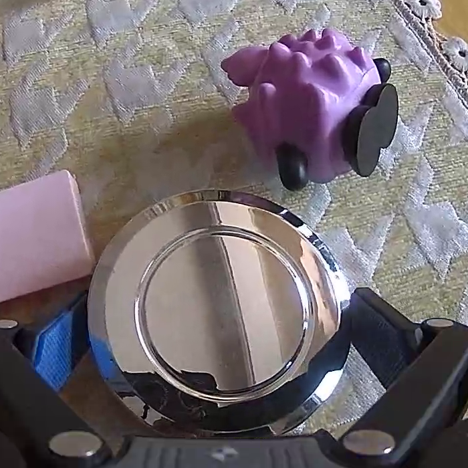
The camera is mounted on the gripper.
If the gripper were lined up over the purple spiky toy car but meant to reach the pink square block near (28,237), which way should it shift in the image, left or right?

Left.

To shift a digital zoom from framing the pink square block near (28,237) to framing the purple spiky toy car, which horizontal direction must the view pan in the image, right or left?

Right.

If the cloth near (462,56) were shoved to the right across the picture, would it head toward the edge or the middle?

The edge.

